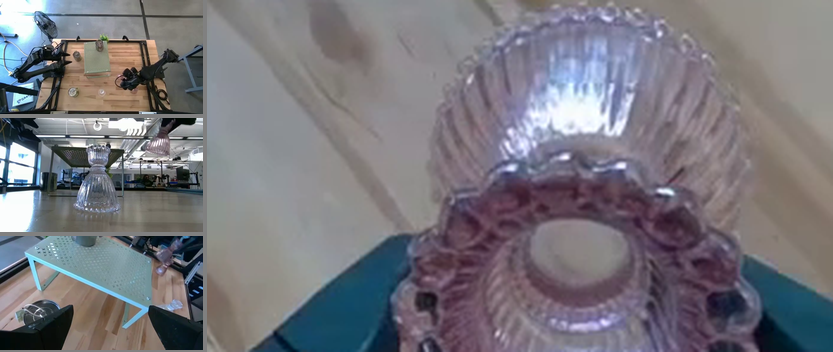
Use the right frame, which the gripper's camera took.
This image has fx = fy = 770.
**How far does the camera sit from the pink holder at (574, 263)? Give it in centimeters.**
9.0 centimeters.

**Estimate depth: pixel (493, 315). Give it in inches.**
3.4 inches.

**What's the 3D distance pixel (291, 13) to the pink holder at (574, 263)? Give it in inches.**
10.3 inches.

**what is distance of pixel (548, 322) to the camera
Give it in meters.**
0.089 meters.

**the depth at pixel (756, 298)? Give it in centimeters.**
8.0 centimeters.

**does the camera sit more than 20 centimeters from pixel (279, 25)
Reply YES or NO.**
YES.

